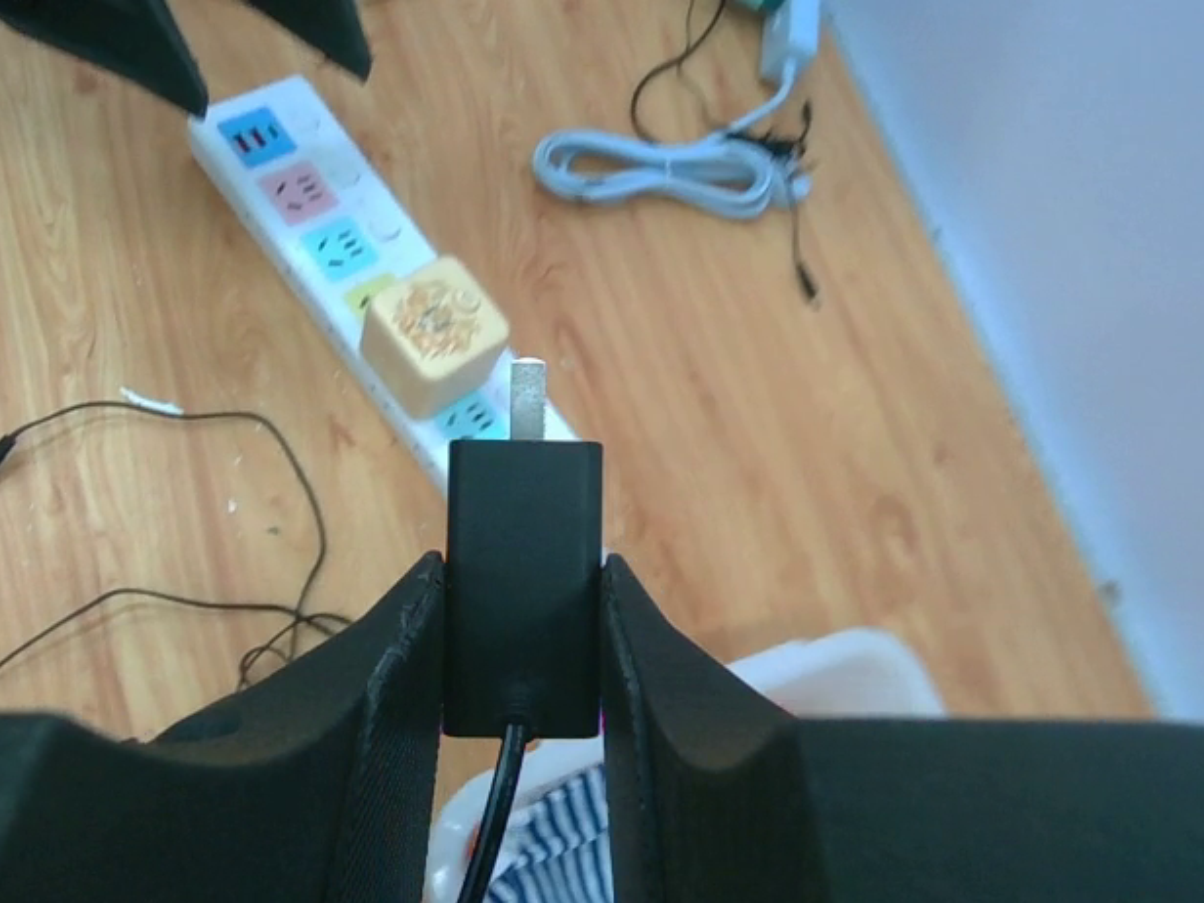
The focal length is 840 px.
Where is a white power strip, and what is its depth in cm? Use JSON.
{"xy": [288, 167], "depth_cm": 48.6}
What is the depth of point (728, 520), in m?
0.539
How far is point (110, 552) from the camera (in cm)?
41.9
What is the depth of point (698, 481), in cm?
54.2
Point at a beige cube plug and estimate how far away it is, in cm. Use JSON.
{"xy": [436, 327], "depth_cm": 41.7}
